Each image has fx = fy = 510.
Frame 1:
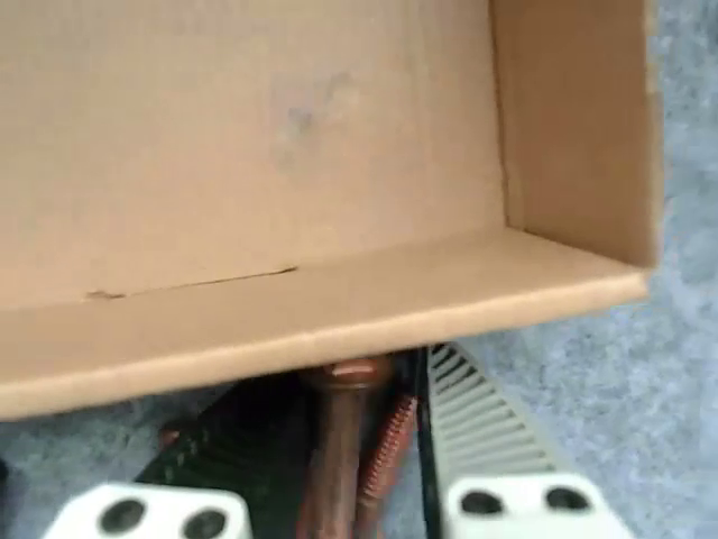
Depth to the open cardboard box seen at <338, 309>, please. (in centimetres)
7.6 cm

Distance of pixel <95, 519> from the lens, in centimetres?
7.0 cm

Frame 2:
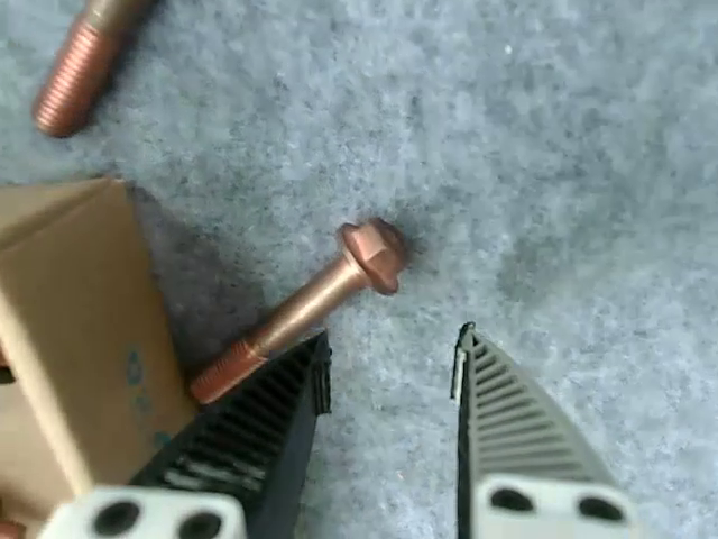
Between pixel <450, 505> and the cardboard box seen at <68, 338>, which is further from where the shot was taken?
pixel <450, 505>

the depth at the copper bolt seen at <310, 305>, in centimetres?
12.9 cm

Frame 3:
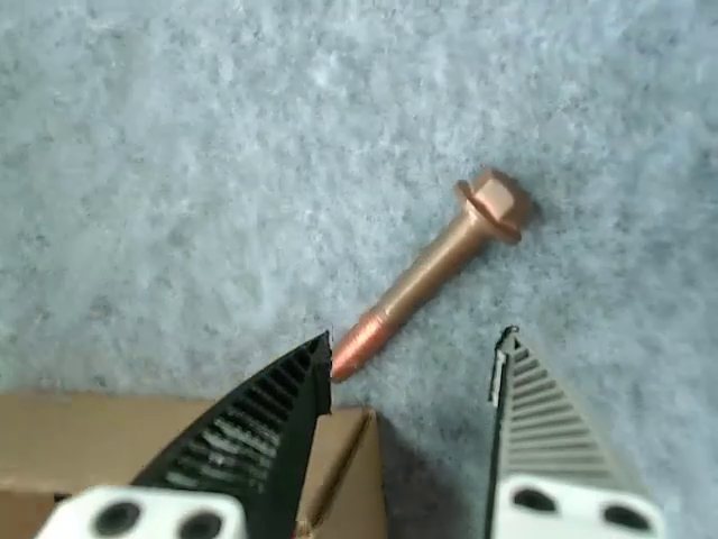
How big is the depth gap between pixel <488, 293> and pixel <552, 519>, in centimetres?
6.3 cm

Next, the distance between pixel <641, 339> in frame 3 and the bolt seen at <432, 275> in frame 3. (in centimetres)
5.4 cm

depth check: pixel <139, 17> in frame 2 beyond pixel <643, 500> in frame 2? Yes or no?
no

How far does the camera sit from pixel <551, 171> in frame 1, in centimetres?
9.9 cm

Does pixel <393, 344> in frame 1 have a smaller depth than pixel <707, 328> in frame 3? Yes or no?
yes

